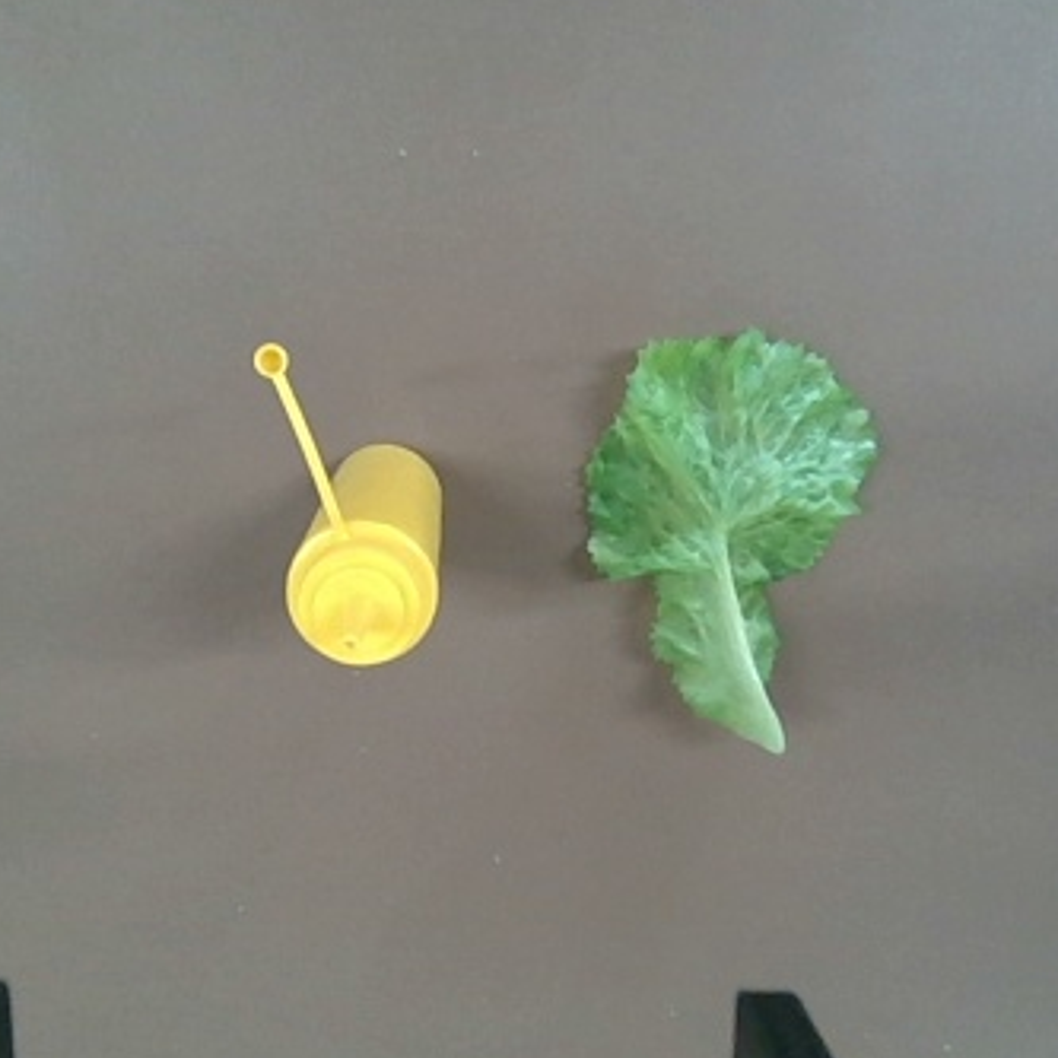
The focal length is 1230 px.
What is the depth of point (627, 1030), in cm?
59.2
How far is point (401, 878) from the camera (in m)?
0.57
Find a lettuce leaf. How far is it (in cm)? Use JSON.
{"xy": [735, 452], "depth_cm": 50.0}
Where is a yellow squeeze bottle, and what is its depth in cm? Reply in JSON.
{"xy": [363, 573], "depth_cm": 37.1}
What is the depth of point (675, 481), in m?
0.50
